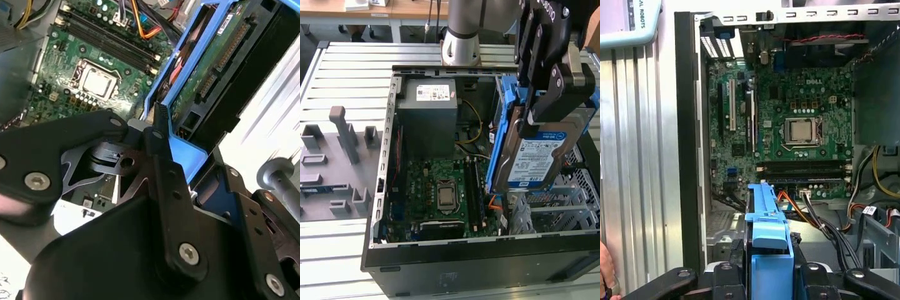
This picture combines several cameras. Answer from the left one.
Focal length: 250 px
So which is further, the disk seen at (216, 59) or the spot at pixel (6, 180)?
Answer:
the disk seen at (216, 59)
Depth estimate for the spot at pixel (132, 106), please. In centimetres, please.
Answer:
about 43.4 cm
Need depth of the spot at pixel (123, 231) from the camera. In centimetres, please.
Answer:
about 6.9 cm
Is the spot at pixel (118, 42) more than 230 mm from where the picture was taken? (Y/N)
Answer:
Y
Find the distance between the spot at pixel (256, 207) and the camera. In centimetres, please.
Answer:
about 9.5 cm
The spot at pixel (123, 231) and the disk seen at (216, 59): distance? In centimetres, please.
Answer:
about 9.1 cm
